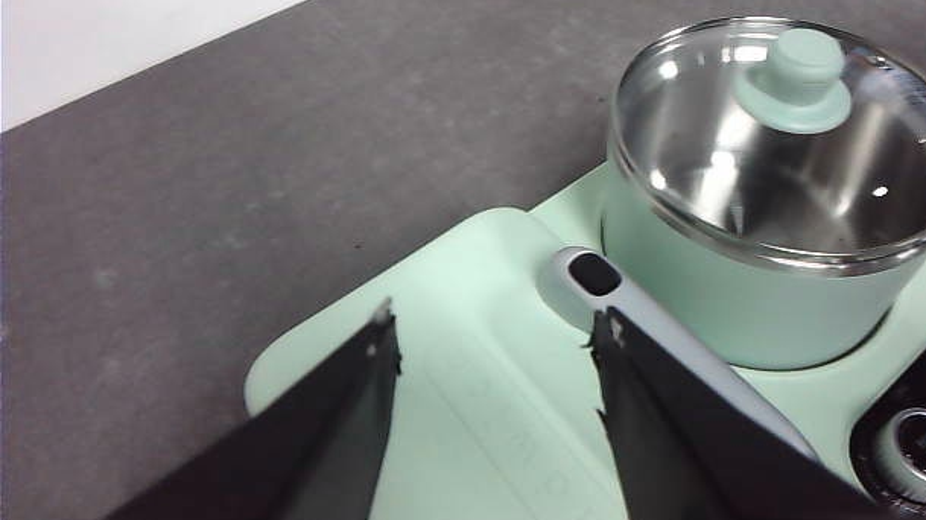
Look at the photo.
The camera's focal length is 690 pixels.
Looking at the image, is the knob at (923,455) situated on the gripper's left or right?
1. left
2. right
2
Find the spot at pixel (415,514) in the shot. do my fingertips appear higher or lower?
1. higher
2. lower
1
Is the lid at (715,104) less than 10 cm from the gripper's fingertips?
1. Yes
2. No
2
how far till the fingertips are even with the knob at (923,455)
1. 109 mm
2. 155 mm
1
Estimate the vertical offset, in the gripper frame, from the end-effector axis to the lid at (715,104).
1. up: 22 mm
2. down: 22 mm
2
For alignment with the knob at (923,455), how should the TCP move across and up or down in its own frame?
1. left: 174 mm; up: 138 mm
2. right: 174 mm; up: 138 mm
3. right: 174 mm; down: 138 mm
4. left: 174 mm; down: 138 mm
3
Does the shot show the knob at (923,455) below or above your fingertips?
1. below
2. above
1
